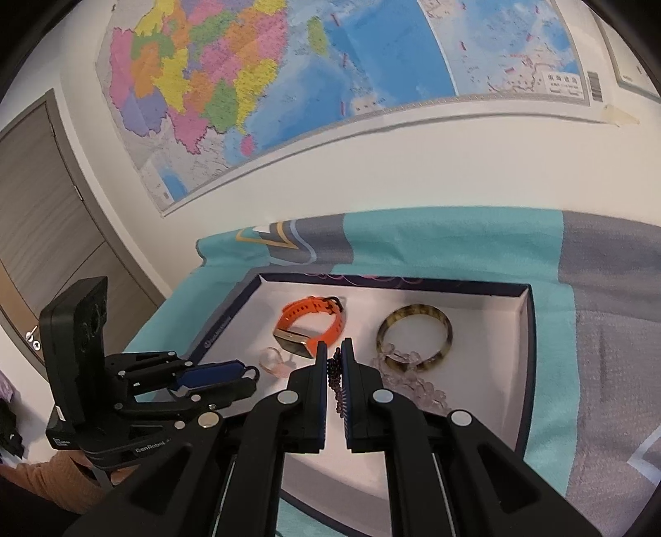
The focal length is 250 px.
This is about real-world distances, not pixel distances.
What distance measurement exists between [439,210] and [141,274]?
1492 millimetres

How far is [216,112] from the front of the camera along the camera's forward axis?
0.921 ft

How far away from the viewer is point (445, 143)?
0.643ft

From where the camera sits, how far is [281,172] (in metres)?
0.319

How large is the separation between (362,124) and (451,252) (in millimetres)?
165

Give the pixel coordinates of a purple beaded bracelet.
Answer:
[336, 371]

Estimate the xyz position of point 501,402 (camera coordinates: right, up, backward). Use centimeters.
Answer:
(11.1, -7.6, -12.5)

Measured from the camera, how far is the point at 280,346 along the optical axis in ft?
0.802

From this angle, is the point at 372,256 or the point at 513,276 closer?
the point at 513,276

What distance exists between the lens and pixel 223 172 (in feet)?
1.218

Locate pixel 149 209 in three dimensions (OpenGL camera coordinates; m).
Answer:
(-0.614, 0.256, -0.662)

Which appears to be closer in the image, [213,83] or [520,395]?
[520,395]

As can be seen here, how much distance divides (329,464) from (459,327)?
5.55 inches

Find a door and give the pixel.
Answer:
(41, 215)

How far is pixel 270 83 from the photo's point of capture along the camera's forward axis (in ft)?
0.723

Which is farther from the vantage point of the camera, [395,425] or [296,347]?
[296,347]

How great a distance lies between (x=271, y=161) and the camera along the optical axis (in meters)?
0.313

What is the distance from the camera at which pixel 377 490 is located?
0.116m

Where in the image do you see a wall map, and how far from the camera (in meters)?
(288,83), 0.214 meters

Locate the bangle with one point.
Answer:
(415, 332)

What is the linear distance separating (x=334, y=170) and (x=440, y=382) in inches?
9.88
